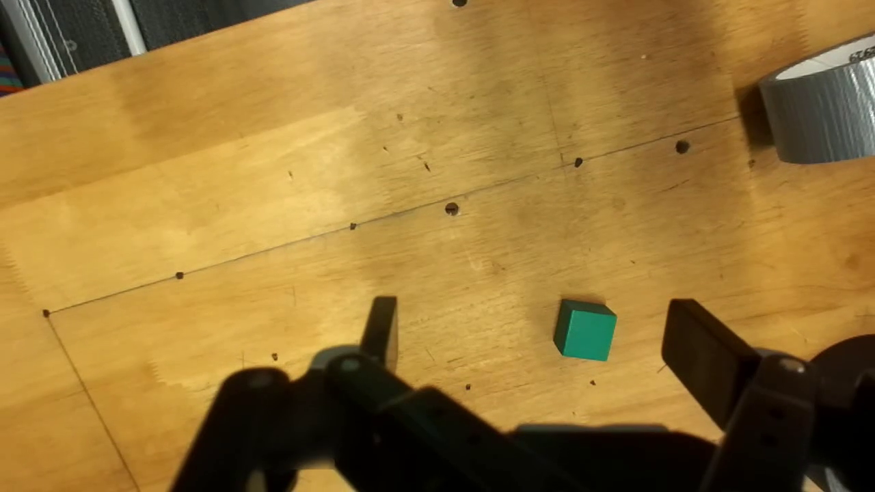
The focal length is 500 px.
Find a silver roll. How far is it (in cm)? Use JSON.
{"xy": [818, 93], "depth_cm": 26.7}
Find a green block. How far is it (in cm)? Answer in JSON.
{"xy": [588, 320], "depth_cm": 33.7}
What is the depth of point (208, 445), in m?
0.089
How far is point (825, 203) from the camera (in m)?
0.347
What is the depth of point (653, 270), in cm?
35.6
